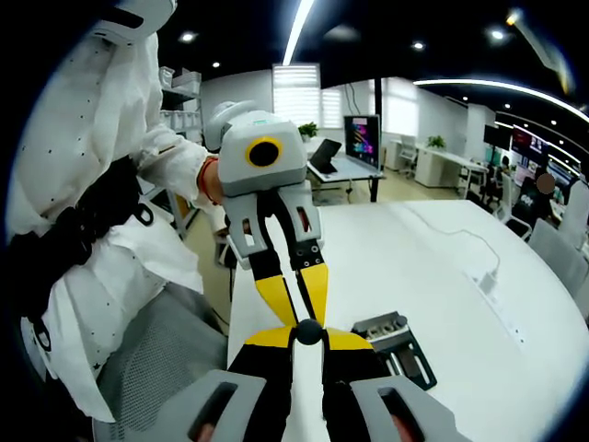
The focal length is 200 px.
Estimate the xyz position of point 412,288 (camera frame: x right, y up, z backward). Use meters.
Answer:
(0.239, -0.120, -0.367)

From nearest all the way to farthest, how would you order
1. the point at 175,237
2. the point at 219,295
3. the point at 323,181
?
the point at 175,237 < the point at 323,181 < the point at 219,295

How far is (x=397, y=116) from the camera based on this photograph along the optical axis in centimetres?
374.5

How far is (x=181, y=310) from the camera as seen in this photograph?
0.787 feet

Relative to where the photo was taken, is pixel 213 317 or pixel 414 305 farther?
pixel 213 317

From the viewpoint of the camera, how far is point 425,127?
150.70 inches

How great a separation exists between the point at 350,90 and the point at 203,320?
4884 millimetres

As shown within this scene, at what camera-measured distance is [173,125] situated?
149.4 cm

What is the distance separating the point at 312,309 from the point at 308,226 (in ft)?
0.229

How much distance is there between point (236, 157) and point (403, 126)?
5221 mm

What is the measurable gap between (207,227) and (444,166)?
4.049m

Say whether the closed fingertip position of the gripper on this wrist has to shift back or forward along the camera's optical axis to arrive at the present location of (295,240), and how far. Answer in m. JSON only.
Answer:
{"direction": "forward", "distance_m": 0.035}

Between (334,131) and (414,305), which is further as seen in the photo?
(334,131)

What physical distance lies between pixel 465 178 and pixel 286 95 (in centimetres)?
408.9

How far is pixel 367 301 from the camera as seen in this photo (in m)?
0.354

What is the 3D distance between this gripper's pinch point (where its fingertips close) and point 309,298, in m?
0.020

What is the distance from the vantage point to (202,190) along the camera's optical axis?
0.239 m

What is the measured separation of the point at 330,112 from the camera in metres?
3.842

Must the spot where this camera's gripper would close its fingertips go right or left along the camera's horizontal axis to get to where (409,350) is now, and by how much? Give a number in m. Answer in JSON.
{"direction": "right", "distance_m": 0.162}

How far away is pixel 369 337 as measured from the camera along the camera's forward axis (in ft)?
0.800

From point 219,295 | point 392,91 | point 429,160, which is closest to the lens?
point 219,295

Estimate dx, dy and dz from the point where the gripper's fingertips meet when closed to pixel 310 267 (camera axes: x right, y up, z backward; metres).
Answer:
(0.002, 0.035, -0.024)

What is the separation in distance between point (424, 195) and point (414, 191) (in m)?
0.214

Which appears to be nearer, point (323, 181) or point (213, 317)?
point (213, 317)

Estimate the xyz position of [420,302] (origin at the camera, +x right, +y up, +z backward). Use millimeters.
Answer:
(241, -142, -333)

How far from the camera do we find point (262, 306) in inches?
13.94

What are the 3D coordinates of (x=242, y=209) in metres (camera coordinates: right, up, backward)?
(-0.053, 0.021, -0.164)
